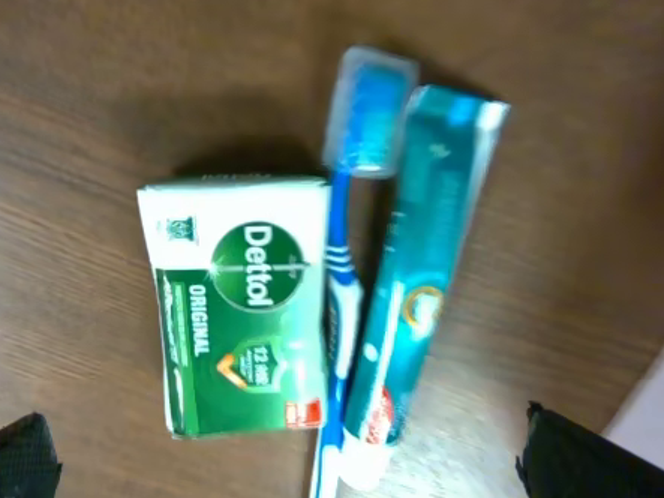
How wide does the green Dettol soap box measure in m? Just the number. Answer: 0.05
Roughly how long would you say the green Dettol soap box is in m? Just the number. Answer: 0.09
